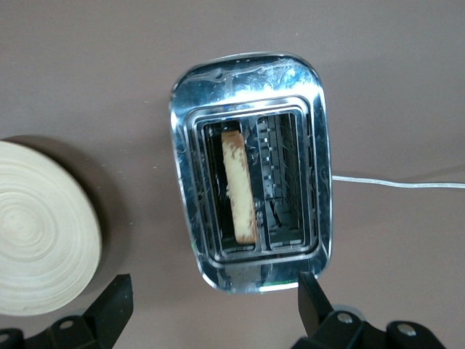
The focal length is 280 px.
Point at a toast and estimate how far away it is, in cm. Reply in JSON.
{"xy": [239, 188], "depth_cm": 24.8}
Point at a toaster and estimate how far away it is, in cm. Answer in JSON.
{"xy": [251, 72], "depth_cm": 25.5}
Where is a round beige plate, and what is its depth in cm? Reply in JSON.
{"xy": [36, 233], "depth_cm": 47.3}
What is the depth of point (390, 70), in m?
0.424
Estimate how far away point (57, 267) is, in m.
0.479
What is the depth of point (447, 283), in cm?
51.3
